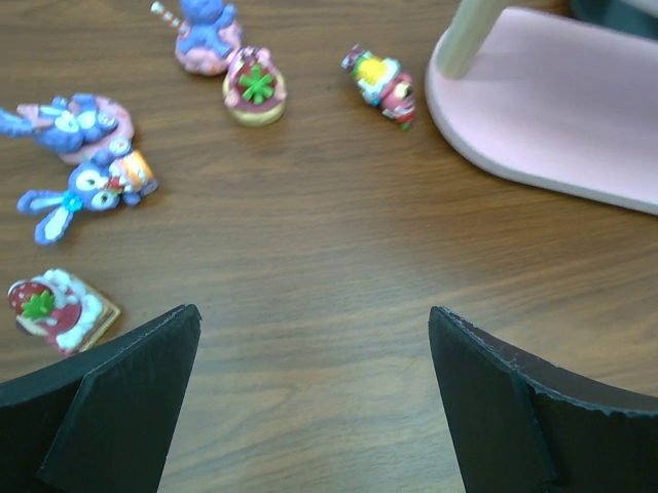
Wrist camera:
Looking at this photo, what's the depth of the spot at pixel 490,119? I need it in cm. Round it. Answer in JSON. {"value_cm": 34}
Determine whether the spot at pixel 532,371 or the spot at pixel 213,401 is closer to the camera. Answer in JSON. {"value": "spot at pixel 532,371"}
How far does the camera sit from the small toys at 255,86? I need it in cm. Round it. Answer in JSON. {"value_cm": 30}
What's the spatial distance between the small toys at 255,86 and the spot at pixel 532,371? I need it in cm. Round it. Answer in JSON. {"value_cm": 28}
